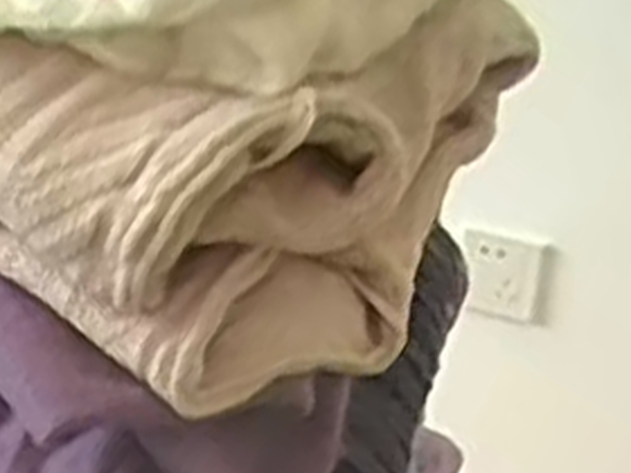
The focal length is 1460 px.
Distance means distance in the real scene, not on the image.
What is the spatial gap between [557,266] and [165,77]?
1.072 metres

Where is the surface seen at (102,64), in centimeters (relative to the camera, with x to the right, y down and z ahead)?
(-7.2, -5.8, 49.3)

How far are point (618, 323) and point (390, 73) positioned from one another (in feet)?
2.607

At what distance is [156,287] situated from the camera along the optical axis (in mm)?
470

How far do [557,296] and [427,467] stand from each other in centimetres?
83.1

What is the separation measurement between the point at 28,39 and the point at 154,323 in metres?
0.109

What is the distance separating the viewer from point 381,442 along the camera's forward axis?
56.2 centimetres

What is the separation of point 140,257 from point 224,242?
0.121 ft

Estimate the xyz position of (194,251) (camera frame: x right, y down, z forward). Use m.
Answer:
(-0.040, 0.005, 0.479)

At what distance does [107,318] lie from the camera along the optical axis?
1.547 feet

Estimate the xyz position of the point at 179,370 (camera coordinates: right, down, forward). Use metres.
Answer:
(-0.043, 0.042, 0.461)

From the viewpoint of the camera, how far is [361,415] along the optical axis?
55.9cm

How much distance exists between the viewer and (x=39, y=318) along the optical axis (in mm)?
482

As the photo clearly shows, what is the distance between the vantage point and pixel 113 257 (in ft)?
1.505

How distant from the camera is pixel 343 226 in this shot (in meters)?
0.483

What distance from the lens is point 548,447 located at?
1.491 meters

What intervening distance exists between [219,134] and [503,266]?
115.1 cm

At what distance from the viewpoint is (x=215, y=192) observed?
0.453m
